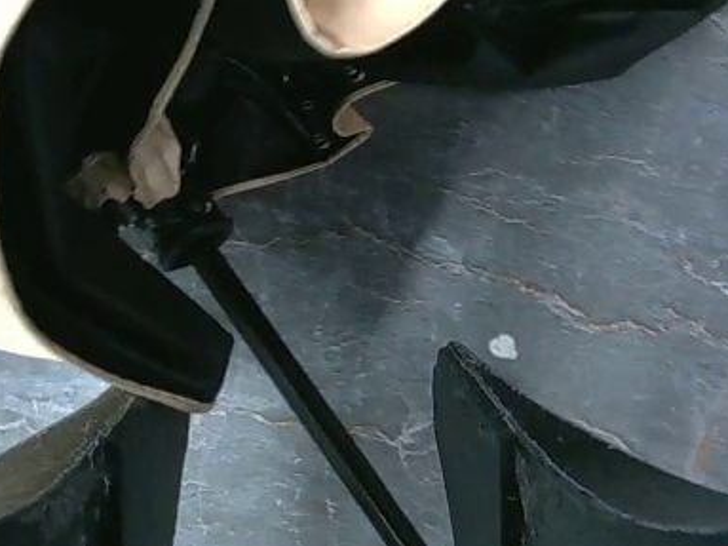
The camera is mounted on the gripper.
Which of the spot at pixel (502, 389) or the spot at pixel (514, 497) is the shorter distance from the camera?
Answer: The spot at pixel (514, 497).
How far is it from the spot at pixel (725, 257) over to the spot at pixel (364, 331)?
Answer: Around 9.2 cm.
Depth reading at the spot at pixel (377, 429)?
Answer: Around 19.1 cm.
depth of the spot at pixel (329, 139)
Answer: Around 19.6 cm.
In this picture, how far from the camera is the spot at pixel (662, 271)?
Answer: Around 19.1 cm.
